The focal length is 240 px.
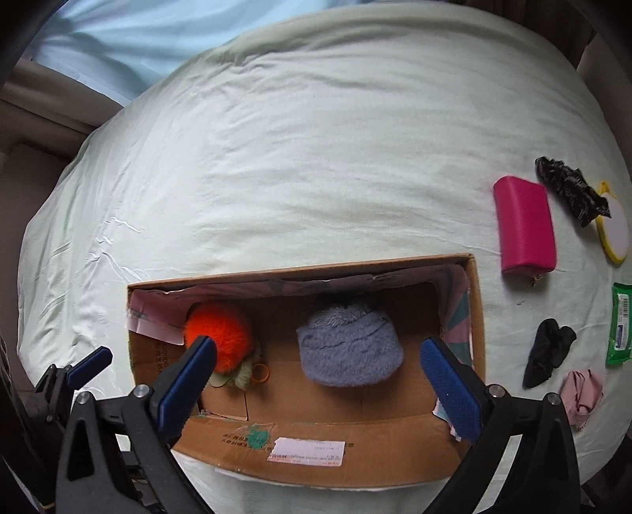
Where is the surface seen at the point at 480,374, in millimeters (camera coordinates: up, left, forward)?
(-67, -101, 114)

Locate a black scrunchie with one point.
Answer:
(569, 190)

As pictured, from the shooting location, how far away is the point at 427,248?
0.220m

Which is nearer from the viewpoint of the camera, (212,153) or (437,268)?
(437,268)

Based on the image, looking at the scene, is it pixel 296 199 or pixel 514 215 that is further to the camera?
pixel 296 199

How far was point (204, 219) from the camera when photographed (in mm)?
292

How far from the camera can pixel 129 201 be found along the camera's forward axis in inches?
14.06

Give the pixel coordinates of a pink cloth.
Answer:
(583, 394)

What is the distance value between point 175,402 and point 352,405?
192 millimetres

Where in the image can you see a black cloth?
(547, 352)

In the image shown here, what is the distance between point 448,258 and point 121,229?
1.668 feet

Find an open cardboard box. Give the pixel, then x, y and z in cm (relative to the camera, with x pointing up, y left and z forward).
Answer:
[478,316], at (-3.0, -9.8, 12.0)

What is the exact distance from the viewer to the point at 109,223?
37.2cm

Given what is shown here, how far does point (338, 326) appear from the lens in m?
0.166

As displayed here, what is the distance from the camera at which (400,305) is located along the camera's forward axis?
215 millimetres

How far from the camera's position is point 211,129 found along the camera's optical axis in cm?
32.1

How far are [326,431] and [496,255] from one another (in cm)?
24.3

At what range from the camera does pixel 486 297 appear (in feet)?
0.644

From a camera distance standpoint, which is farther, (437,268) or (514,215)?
(514,215)

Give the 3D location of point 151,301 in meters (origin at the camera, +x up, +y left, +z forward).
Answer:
(-0.038, 0.175, 0.214)

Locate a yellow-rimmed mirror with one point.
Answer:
[614, 233]

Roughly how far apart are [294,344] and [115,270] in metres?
0.375

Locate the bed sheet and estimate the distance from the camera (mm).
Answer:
(316, 158), 263 mm
